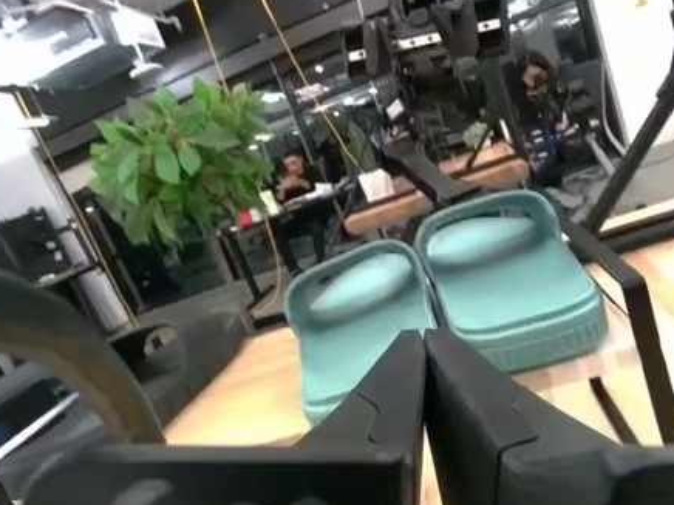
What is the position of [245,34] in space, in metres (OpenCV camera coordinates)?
(-0.849, -2.039, 4.813)

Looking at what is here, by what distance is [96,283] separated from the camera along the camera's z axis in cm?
492.1

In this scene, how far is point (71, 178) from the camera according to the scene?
506.7 centimetres

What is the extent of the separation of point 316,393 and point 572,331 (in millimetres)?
130

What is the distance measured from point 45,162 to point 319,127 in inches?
107.14

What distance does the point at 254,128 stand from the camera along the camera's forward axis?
24.79 inches

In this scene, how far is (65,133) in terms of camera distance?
5.040m

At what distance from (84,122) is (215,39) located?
1507 mm

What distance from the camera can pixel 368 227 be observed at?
7.297 feet

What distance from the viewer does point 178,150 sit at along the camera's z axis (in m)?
0.566

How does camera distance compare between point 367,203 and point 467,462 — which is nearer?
point 467,462

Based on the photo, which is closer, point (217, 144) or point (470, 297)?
point (470, 297)

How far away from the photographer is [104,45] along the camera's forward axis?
461.7cm

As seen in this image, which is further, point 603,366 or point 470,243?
point 470,243

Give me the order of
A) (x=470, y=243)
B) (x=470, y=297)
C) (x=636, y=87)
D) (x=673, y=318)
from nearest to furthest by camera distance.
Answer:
1. (x=470, y=297)
2. (x=470, y=243)
3. (x=673, y=318)
4. (x=636, y=87)

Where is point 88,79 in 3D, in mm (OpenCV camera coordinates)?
(-2361, -1655, 5021)

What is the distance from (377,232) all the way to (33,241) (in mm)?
3721

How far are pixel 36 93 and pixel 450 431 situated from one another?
230.87 inches

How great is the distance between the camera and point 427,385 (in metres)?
0.081

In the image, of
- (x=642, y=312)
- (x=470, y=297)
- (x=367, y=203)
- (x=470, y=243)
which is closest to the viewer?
(x=642, y=312)

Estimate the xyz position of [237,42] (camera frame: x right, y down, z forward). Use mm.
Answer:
(-927, -1979, 4850)

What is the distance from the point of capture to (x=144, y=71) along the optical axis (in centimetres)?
507.9

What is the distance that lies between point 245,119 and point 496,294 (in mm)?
433
